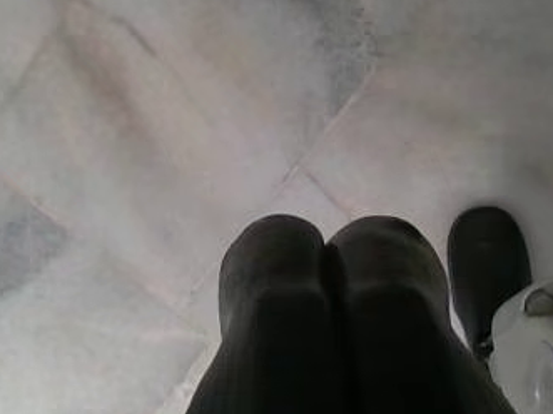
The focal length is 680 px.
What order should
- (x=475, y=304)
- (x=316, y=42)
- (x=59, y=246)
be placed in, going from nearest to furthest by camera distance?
(x=475, y=304)
(x=316, y=42)
(x=59, y=246)

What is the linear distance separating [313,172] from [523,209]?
190mm

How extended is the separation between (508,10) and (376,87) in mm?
129

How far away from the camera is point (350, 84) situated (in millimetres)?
622

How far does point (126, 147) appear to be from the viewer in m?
0.66

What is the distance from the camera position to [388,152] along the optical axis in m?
0.62

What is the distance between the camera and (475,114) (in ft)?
1.99

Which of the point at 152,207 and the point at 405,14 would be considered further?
the point at 152,207

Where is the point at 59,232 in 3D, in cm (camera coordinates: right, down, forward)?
(-21.6, 2.6, 68.3)

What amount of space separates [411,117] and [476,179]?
80 mm

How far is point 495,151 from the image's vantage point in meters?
0.61

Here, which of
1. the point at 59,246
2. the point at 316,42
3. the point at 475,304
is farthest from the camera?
the point at 59,246

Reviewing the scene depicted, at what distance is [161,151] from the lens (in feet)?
2.16

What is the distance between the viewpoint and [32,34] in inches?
26.42

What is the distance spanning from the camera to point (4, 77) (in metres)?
0.68

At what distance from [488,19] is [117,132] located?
0.35 meters

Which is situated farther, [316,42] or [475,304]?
[316,42]

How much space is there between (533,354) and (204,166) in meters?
0.41

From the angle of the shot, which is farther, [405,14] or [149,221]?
[149,221]

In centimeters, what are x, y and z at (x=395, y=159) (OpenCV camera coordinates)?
(10.7, -4.3, 62.1)

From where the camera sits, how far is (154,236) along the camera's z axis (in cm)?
66.5

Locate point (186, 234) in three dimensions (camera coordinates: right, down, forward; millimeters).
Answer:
(-86, 27, 660)

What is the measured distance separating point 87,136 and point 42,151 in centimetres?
5.0
